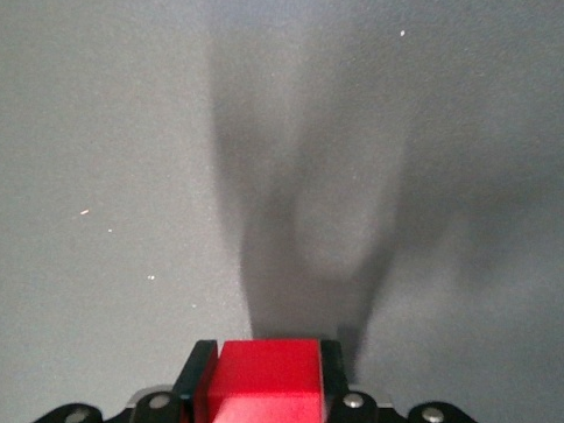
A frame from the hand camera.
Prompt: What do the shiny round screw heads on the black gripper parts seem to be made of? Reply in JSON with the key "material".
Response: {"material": "metal"}

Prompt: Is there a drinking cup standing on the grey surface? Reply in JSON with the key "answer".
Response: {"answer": "no"}

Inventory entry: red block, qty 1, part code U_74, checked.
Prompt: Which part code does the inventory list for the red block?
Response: Part code U_74

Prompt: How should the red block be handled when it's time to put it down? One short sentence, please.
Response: Lower it gently onto the surface before opening the gripper.

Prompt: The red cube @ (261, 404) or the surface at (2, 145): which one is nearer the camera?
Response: The red cube @ (261, 404) is nearer the lens.

